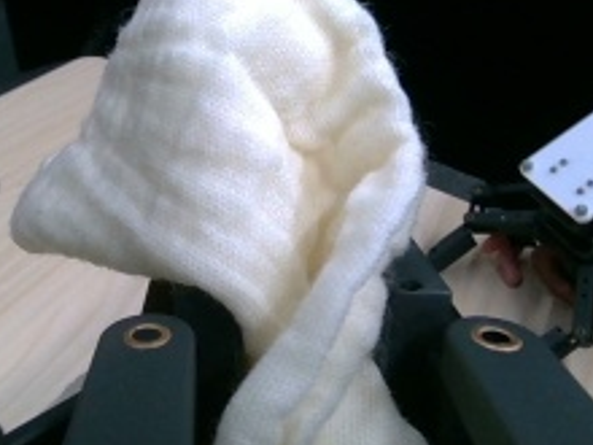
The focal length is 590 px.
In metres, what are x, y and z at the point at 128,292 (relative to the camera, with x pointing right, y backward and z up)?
(-0.114, -0.387, -0.047)

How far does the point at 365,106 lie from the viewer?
0.090m

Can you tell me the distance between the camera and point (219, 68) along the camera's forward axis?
0.283ft

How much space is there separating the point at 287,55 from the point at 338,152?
0.017m

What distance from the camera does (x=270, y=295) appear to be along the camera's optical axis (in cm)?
8.4

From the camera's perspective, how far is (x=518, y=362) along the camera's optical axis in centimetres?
7.2

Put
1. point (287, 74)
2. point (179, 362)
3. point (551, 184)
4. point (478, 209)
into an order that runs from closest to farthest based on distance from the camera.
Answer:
point (179, 362)
point (287, 74)
point (551, 184)
point (478, 209)

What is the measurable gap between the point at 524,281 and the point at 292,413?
440 mm

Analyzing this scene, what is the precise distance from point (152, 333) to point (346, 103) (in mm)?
45

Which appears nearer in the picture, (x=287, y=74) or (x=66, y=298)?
(x=287, y=74)

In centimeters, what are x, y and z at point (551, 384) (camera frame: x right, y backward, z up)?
(2.8, -6.8, -1.8)

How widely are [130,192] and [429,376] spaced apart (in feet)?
0.172

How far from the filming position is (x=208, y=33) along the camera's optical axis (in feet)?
0.286

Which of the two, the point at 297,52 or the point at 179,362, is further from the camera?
the point at 297,52

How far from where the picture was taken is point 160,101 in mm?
90

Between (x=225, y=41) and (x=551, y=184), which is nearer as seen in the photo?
(x=225, y=41)

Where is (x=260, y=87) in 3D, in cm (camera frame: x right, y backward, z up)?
(-0.6, -8.9, 2.1)

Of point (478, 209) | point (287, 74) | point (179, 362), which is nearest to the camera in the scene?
point (179, 362)

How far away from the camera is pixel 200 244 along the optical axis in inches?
3.35

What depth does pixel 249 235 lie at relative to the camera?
85 millimetres

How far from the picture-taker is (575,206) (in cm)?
35.5
